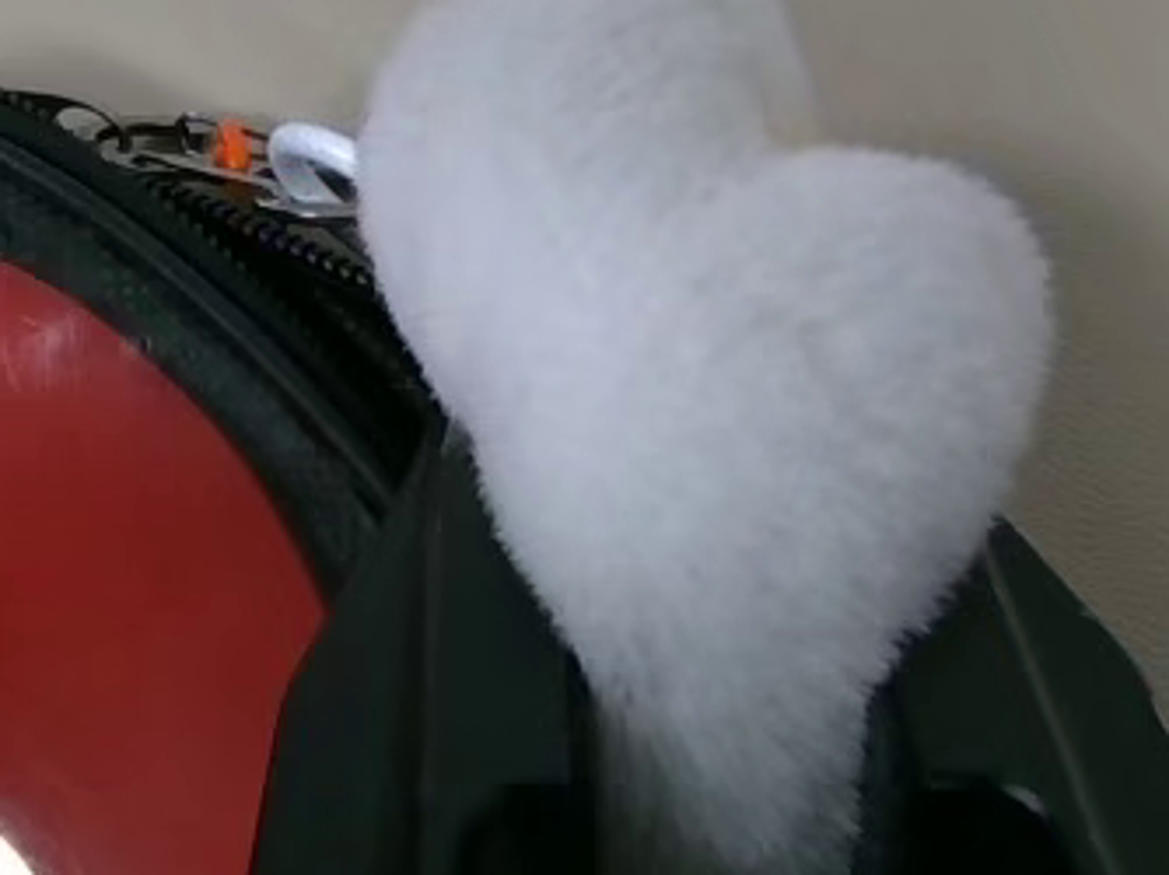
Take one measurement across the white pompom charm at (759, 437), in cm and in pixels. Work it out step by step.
Real size ≈ 2.8 cm
Edge pixels: (499, 528), (1054, 335)
Apparent size = sqrt((1054 - 499)^2 + (528 - 335)^2) = 588 px
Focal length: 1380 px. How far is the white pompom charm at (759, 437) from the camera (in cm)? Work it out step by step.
Depth = focal length * real size / apparent size = 1380 * 2.8 / 588 = 6.6 cm
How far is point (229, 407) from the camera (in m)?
0.11
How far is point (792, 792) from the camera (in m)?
0.06
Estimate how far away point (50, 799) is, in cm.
11.1
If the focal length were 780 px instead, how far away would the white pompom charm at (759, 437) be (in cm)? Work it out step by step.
Depth = focal length * real size / apparent size = 780 * 2.8 / 588 = 3.7 cm
